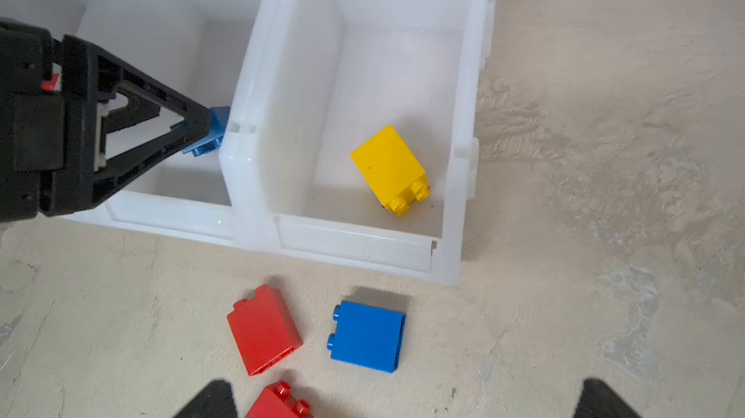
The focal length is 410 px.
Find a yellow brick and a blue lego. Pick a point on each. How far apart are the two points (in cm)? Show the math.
Yellow brick: pixel (394, 173), depth ≈ 24.7 cm
Blue lego: pixel (370, 331), depth ≈ 24.3 cm
Offset in the image plane ≈ 8.8 cm
Depth offset = 24.7 − 24.3 = 0.4 cm
Straight-line distance = √(offset in the image plane² + depth offset²) = √(8.8² + 0.4²) = 8.8 cm
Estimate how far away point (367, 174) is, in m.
0.25
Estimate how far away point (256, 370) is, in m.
0.25
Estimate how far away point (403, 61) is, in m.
0.30
